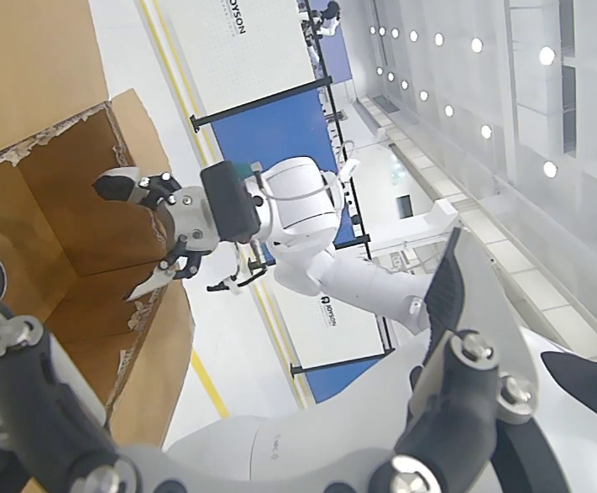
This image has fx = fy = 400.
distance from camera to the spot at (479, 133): 22.7 feet
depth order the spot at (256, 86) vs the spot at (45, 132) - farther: the spot at (256, 86)
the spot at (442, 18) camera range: 22.5 feet
